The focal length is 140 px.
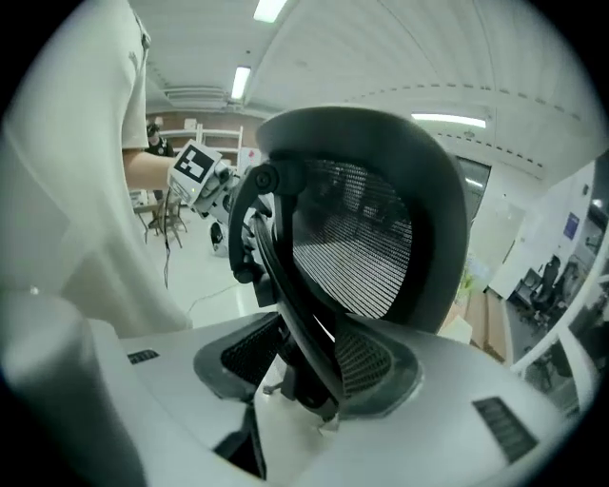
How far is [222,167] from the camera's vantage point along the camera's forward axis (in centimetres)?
20.9

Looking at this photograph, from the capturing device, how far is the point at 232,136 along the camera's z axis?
9.619 ft

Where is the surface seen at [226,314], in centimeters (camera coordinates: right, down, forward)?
(-66.9, 60.6, 106.6)

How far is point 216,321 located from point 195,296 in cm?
35.9

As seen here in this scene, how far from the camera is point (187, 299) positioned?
3.507 ft

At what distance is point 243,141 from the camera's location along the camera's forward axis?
3.294m

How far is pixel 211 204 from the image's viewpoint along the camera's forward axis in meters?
0.222

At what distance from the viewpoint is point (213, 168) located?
20.0cm

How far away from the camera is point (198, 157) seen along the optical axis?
178 mm

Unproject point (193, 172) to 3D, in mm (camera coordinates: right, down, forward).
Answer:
(-175, -110, 178)

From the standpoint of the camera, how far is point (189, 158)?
6.65 inches

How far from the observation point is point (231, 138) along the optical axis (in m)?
3.024

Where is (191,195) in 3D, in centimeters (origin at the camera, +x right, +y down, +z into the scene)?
(-17.8, -7.5, 18.5)
